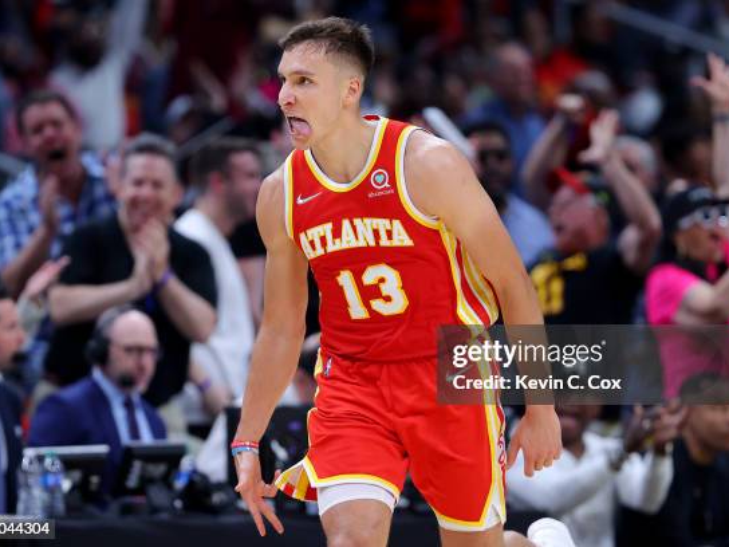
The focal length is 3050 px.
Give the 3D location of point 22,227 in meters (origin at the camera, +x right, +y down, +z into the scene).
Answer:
(-1.96, -0.26, 17.48)

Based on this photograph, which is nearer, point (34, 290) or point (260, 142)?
point (34, 290)

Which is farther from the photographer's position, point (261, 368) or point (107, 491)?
point (107, 491)

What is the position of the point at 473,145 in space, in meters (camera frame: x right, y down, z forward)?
(0.68, -0.80, 19.05)

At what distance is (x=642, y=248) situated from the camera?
17.4 meters

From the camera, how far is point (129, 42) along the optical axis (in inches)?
994

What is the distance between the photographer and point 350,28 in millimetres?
10418

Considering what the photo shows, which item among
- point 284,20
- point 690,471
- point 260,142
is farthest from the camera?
point 284,20

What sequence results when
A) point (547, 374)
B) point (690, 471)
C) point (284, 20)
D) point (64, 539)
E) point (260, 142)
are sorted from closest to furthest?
point (547, 374) → point (64, 539) → point (690, 471) → point (260, 142) → point (284, 20)

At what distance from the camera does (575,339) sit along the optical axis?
525 inches

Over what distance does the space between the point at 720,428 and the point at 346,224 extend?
17.1ft

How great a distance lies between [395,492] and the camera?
1025 cm

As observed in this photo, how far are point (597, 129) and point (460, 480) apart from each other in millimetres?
8157

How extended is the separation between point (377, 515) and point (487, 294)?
102 centimetres

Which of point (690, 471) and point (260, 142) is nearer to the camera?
point (690, 471)

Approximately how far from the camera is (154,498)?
1354 cm

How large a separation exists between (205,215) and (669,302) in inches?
120

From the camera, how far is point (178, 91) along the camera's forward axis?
2465cm

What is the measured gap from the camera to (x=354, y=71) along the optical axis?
10.5m

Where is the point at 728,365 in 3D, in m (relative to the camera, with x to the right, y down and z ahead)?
(1.78, 0.45, 14.95)

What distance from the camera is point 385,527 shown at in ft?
33.1

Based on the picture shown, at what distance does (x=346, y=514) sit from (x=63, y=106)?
800cm

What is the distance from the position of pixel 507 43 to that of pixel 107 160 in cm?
816
